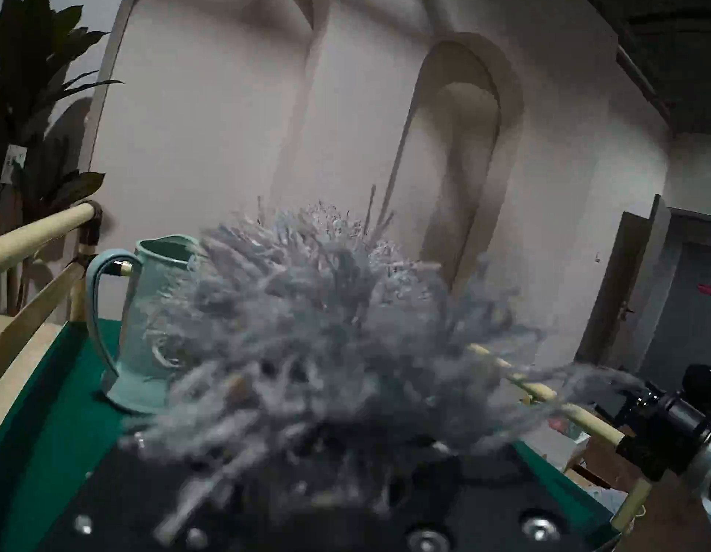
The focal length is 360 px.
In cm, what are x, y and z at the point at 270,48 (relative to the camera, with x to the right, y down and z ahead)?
(-37.1, -101.9, 149.0)

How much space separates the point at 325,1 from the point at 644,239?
132.51 inches

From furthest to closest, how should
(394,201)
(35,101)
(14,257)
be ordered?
(394,201) → (35,101) → (14,257)

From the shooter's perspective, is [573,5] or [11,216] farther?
[573,5]

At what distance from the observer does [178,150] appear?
1.433 meters

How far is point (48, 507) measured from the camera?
240 mm

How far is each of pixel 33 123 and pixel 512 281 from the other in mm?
2543

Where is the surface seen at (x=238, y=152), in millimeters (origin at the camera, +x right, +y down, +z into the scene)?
(-522, -558, 1548)

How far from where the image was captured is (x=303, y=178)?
60.67 inches

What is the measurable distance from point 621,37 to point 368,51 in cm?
279.8

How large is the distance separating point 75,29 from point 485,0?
76.02 inches

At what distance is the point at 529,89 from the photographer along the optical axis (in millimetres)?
2015

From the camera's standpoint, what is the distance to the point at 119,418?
15.26 inches

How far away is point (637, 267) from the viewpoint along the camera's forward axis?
3103 millimetres

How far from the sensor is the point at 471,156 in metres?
2.174

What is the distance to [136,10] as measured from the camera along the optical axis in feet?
3.947

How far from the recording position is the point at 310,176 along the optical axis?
1555 mm

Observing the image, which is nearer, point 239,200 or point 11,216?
point 11,216

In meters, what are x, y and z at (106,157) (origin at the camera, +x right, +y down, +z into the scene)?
(-1.021, -0.490, 1.313)

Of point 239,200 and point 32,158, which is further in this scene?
point 239,200

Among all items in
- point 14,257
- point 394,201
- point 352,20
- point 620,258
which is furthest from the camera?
point 620,258

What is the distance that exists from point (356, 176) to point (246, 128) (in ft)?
1.790

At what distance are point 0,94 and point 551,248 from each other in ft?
9.583
